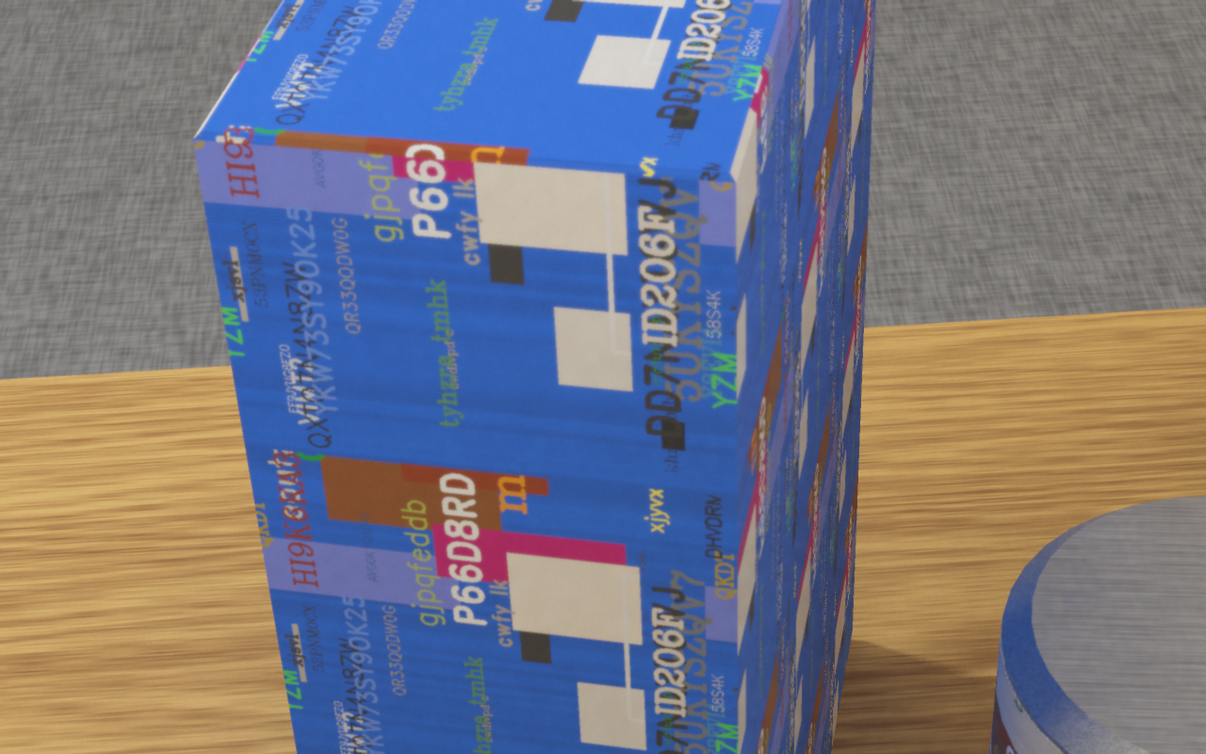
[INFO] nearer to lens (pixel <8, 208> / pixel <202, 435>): pixel <202, 435>
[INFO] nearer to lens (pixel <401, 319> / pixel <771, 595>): pixel <401, 319>
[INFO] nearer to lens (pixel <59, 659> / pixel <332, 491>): pixel <332, 491>
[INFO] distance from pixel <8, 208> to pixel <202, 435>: 1.519 m
